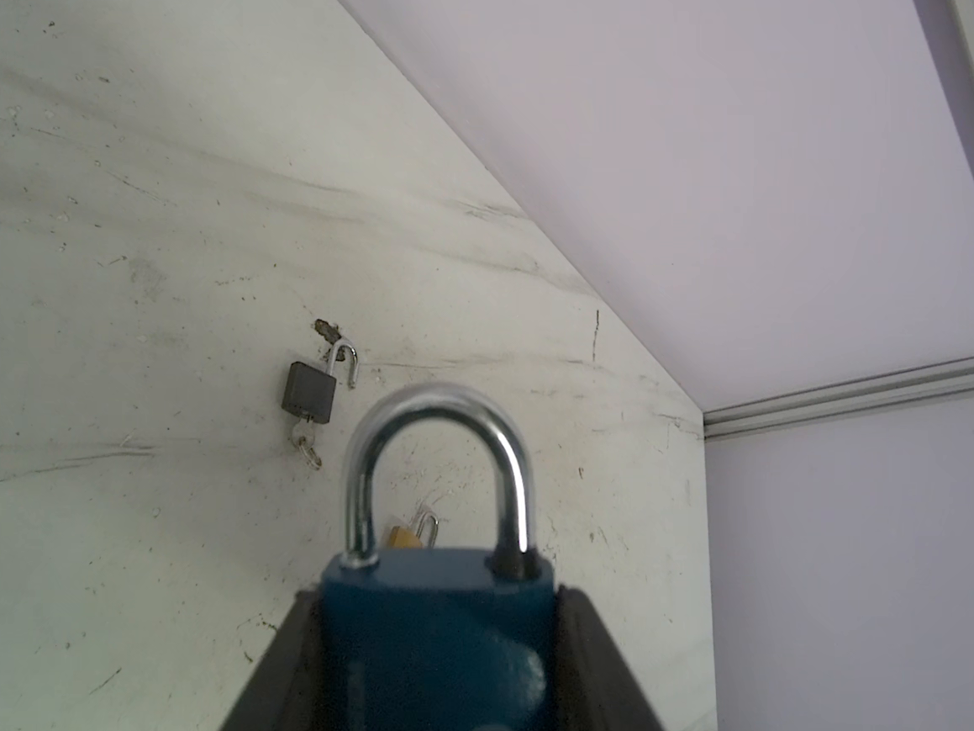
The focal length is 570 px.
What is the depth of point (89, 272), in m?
0.294
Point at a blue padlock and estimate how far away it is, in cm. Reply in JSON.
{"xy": [438, 620], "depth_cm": 8.5}
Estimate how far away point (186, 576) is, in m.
0.285
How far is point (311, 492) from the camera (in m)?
0.348
